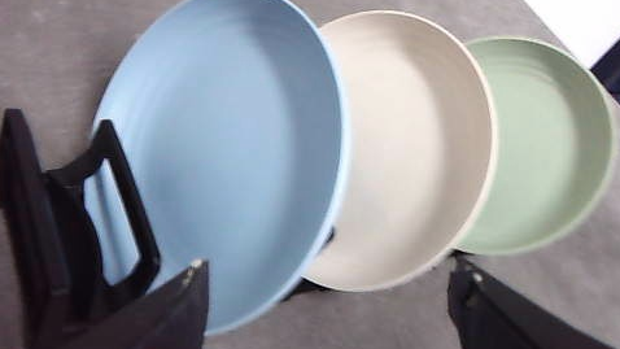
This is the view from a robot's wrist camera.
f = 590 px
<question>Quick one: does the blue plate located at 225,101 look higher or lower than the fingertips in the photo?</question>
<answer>higher</answer>
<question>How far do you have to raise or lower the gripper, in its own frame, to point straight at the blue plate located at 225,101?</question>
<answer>down 2.6 centimeters</answer>
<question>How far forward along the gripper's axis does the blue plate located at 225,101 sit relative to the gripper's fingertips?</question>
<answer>26.2 centimeters</answer>
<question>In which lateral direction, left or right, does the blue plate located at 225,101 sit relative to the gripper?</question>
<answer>left</answer>
